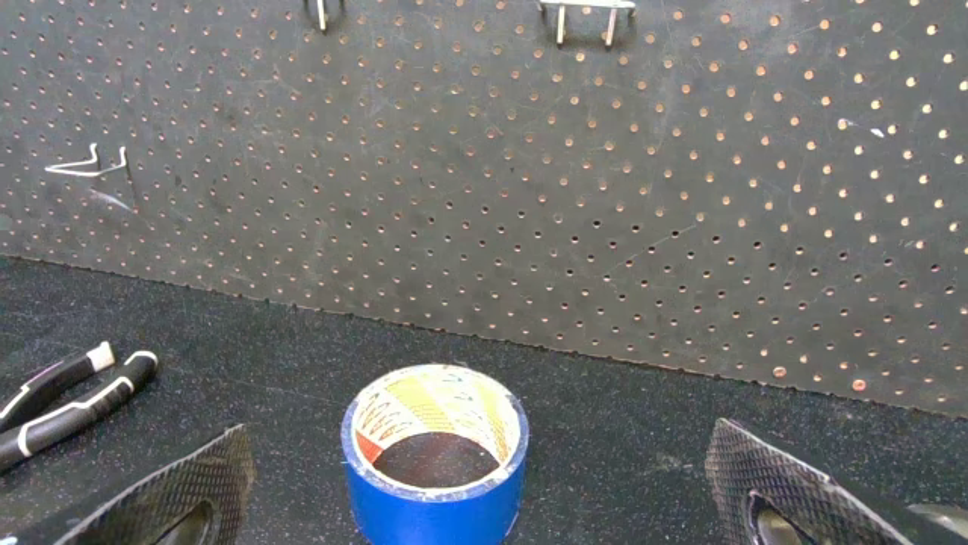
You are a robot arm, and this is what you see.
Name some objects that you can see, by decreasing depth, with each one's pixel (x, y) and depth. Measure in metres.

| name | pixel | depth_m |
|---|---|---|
| black pegboard | [770, 191] | 0.301 |
| blue tape roll | [401, 403] | 0.275 |
| black-handled pliers | [24, 432] | 0.273 |

